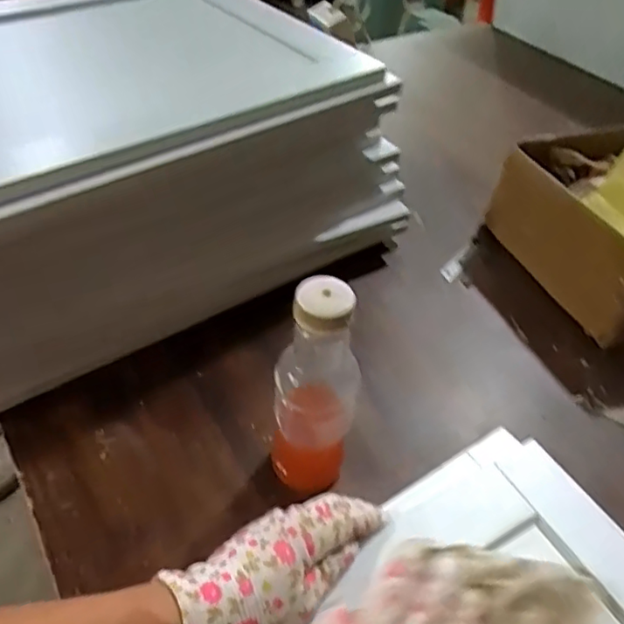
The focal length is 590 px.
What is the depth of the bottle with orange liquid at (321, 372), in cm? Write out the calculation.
Endpoints: (321, 275), (313, 493)
True size ≈ 16.3 cm
Size in the image = √((321 − 313)² + (493 − 275)²) = 218 px
Depth = focal length × true size ÷ size in the image = 590 × 16.3 ÷ 218 = 44.1 cm
